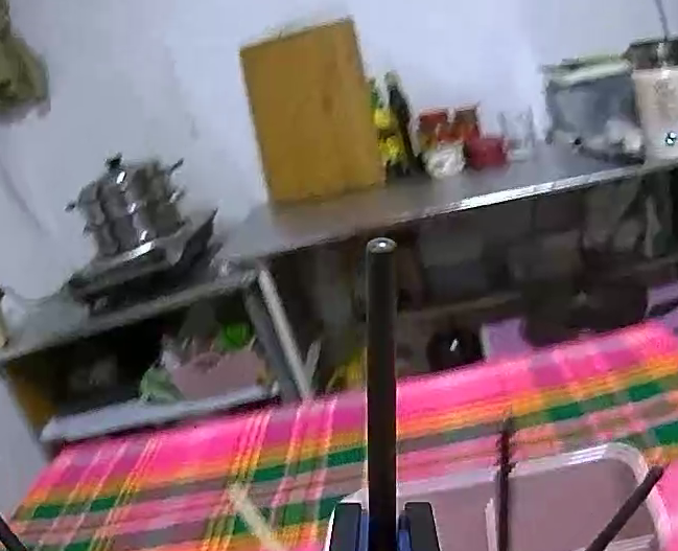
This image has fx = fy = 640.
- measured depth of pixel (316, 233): 1.3m
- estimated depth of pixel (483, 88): 1.6m
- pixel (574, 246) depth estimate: 1.6m
